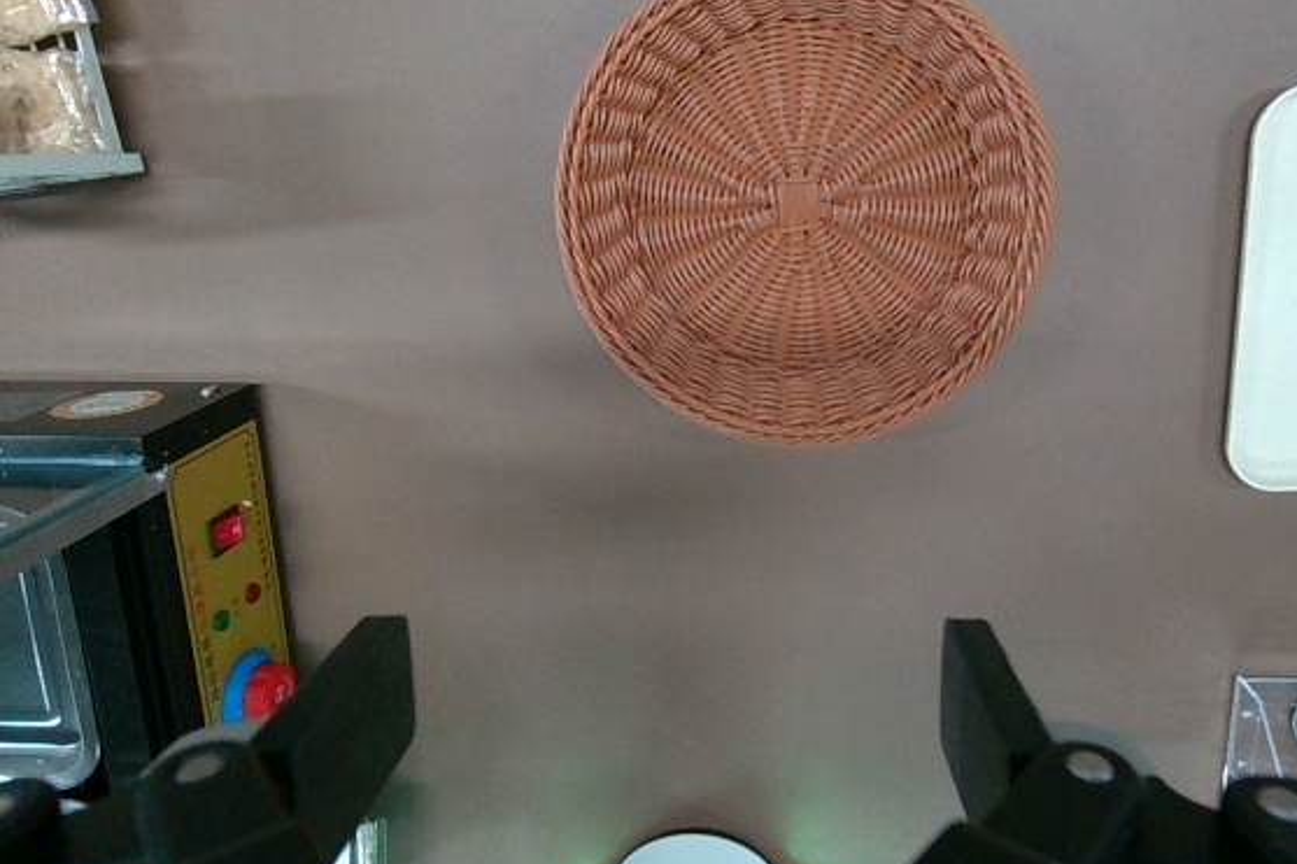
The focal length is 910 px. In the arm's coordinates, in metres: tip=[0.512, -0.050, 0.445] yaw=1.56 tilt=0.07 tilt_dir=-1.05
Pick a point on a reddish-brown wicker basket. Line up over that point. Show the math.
Reddish-brown wicker basket: pixel (804, 166)
Spot straight below the gripper: (769, 289)
Gap right in the image ~ 0.023 m
Gap up in the image ~ 0.078 m
Image right, in the arm's axes = (cos(yaw), sin(yaw)) = (cos(1.56), sin(1.56)) = (0.011, 1.000)
Image up, in the arm's axes = (-sin(yaw), cos(yaw)) = (-1.000, 0.011)
Move = gap right * image right + gap up * image up = 0.023 * (0.011, 1.000) + 0.078 * (-1.000, 0.011) = (-0.078, 0.024) m
Target = tip + move = (0.512, -0.050) + (-0.078, 0.024) = (0.434, -0.026) m
Distance to move = sqrt((-0.078)**2 + 0.024**2) = 0.082 m
Lined up before the move (within 0.02 m)? 0.082 >= 0.02, so no
